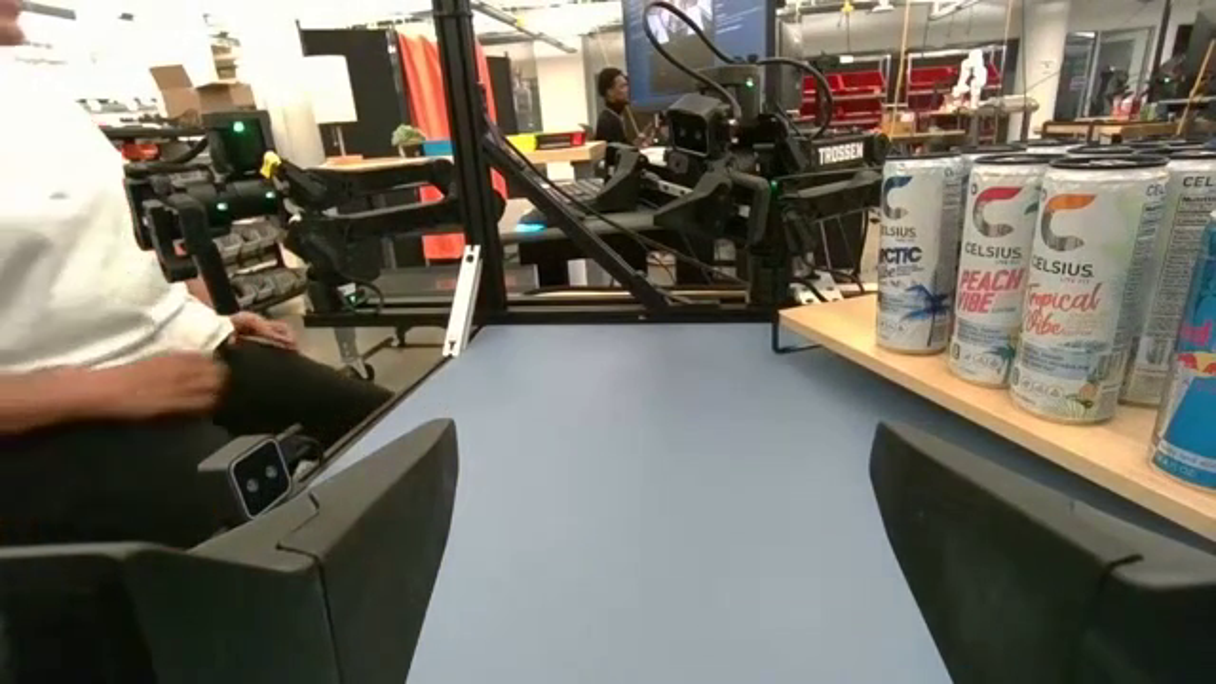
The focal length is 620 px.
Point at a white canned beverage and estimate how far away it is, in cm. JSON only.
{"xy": [1007, 173], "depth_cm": 40.4}
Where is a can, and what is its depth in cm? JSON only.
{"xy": [1104, 190], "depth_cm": 33.2}
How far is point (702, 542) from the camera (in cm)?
40.4
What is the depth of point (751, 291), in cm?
78.3
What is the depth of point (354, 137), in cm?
369.7
